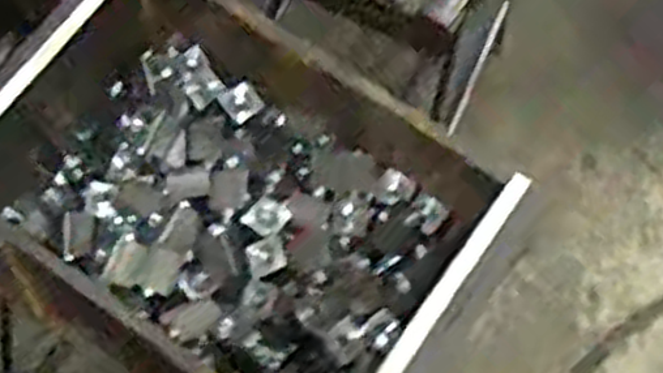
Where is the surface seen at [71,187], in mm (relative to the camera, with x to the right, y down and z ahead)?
(-196, 0, 717)

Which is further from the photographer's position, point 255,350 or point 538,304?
point 538,304

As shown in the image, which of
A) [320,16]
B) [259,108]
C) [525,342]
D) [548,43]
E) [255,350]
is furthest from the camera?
[548,43]

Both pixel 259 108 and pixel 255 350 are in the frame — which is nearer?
pixel 255 350

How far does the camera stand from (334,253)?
69.3 cm

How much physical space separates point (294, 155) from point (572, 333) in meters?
0.963

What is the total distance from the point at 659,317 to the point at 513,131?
15.75 inches

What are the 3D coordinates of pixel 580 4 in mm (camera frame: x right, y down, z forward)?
(416, -307, 1703)

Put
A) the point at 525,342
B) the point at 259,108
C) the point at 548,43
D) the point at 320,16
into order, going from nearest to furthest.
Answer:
the point at 259,108, the point at 320,16, the point at 525,342, the point at 548,43

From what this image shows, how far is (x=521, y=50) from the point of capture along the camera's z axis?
1.716 metres

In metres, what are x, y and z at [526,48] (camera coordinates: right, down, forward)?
(0.331, -0.235, 1.718)

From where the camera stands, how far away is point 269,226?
2.280 ft

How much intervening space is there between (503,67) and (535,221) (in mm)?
285

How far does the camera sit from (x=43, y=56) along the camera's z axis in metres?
0.662

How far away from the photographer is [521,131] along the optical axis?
69.47 inches

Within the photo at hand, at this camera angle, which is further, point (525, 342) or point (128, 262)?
point (525, 342)

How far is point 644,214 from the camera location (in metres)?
1.634

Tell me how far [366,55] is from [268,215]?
1.292 ft

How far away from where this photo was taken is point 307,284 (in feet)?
2.210

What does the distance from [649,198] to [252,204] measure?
1.098 m

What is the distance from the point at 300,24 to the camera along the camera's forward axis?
3.379 ft

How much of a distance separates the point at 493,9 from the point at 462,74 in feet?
0.371

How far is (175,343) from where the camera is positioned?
66.4 centimetres
